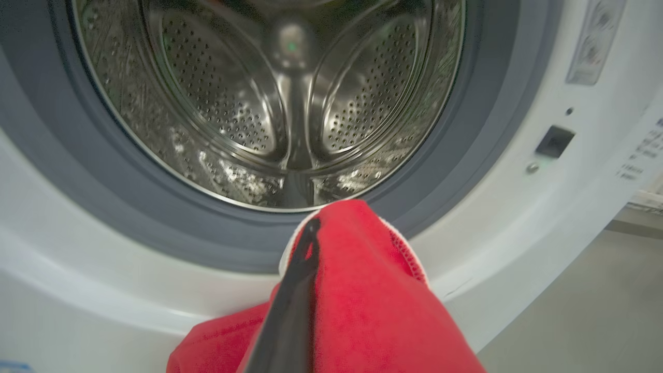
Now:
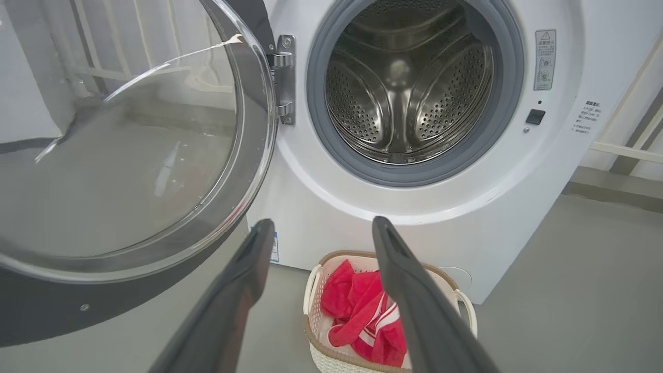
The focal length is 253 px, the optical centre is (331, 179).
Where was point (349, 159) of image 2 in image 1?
[149, 227]
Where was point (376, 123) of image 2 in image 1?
[263, 124]
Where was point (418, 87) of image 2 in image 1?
[323, 74]
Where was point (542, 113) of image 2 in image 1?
[567, 135]
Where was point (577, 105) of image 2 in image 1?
[641, 127]
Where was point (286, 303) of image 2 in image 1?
out of view
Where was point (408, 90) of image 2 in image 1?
[308, 76]
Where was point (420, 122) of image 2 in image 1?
[329, 127]
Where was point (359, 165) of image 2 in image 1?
[177, 238]
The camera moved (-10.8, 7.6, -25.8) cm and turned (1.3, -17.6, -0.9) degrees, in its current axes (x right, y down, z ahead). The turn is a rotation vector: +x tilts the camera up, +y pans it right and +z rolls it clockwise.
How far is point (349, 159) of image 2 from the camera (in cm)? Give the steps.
In image 1: (149, 227)
Lens distortion: small
With the camera's turn undone = (149, 227) rotated by (-1.3, 17.6, 0.9) degrees = (247, 224)
Parallax in x = 247 − 349 = -102 px
Pixels from centre = 247 − 331 = -84 px
Depth = (focal length × move right − pixels from centre × move ahead) ÷ parallax = (253 × (-10.8) − (-84) × (-25.8)) ÷ (-102) = (-2732.4 − 2167.2) ÷ (-102) = -4899.6 ÷ (-102) = 48.0 cm
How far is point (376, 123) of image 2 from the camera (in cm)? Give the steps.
In image 1: (263, 124)
Lens distortion: small
With the camera's turn undone = (263, 124) rotated by (-1.3, 17.6, 0.9) degrees = (343, 131)
Parallax in x = 343 − 376 = -33 px
Pixels from centre = 343 − 331 = 12 px
Depth = (focal length × move right − pixels from centre × move ahead) ÷ parallax = (253 × (-10.8) − 12 × (-25.8)) ÷ (-33) = (-2732.4 − (-309.6)) ÷ (-33) = -2422.8 ÷ (-33) = 73.4 cm
